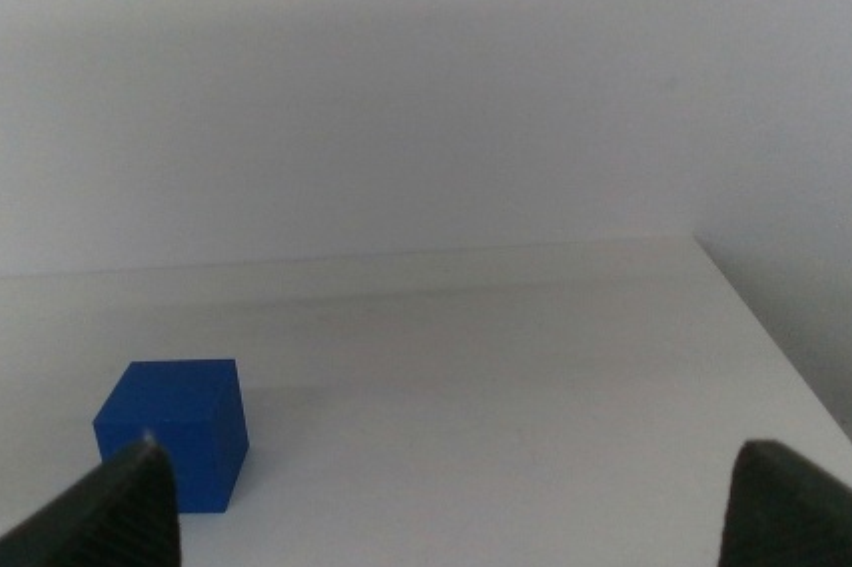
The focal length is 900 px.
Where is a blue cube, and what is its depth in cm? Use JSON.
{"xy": [174, 400], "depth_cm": 40.1}
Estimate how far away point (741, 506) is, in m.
0.113
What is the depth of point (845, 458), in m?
0.428
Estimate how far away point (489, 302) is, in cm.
58.4
